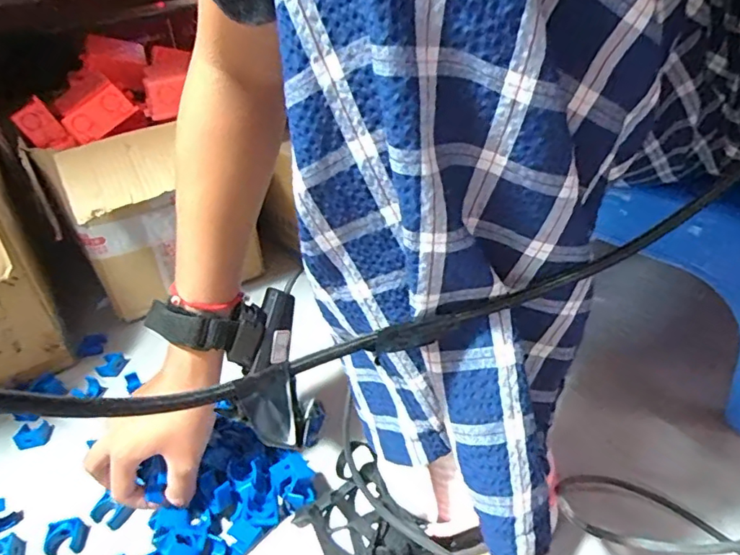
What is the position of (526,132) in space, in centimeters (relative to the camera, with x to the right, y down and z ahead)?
(5.0, -4.7, 17.1)

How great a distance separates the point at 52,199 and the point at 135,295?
0.150 m

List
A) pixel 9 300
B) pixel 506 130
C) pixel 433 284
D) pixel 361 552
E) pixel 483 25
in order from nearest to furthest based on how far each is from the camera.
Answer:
pixel 483 25 < pixel 506 130 < pixel 433 284 < pixel 361 552 < pixel 9 300

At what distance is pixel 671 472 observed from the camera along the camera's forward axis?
1.420 feet

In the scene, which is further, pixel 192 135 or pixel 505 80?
pixel 192 135

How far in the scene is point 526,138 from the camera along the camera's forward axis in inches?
6.81

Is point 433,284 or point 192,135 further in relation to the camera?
point 192,135

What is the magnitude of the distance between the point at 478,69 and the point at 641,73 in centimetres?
6.6

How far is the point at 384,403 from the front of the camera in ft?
0.960

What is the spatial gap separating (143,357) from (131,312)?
0.250ft

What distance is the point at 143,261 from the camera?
2.088 ft

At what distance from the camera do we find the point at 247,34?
29.9 cm

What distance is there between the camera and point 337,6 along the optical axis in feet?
0.548

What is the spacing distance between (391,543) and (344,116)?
0.252 metres

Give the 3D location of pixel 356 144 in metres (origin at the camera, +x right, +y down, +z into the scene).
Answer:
(-0.005, -0.049, 0.193)

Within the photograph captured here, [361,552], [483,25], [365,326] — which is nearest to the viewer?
[483,25]

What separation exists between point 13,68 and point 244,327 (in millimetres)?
1086

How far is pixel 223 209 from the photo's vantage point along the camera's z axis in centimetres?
34.7

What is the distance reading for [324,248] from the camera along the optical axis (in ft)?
0.736

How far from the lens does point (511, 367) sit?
8.60 inches

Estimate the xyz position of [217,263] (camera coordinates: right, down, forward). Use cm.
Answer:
(-10.6, -1.0, 36.1)

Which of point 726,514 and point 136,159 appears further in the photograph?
point 136,159

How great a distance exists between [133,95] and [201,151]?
432 mm
